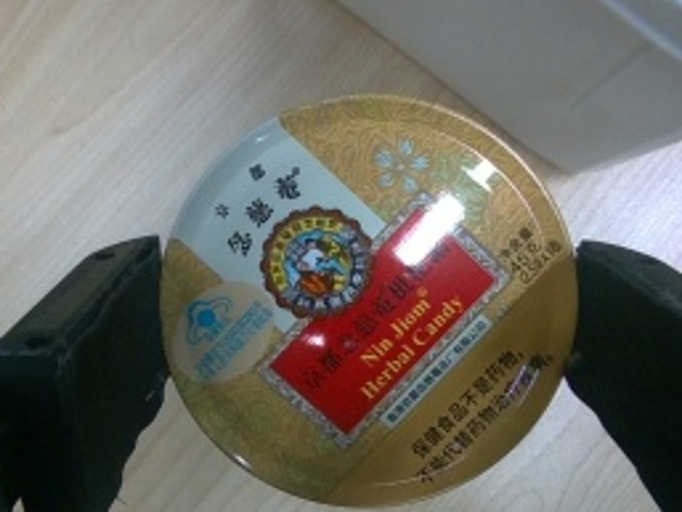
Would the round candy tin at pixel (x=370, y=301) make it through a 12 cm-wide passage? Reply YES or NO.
YES
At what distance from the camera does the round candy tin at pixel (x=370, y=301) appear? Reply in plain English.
Roughly 9 cm from the viewpoint.
